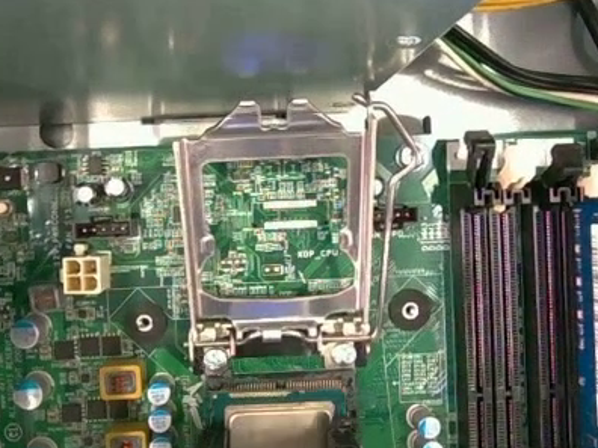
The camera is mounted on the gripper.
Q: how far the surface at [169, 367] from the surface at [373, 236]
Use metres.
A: The distance is about 0.070 metres.
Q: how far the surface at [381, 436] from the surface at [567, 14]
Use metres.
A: The distance is about 0.140 metres.
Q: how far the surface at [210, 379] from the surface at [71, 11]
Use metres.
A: The distance is about 0.115 metres.
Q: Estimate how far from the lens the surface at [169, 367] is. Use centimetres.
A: Approximately 16.9 centimetres.
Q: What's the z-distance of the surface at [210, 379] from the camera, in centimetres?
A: It's 16.7 centimetres away.
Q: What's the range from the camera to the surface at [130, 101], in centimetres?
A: About 14.3 centimetres from the camera.
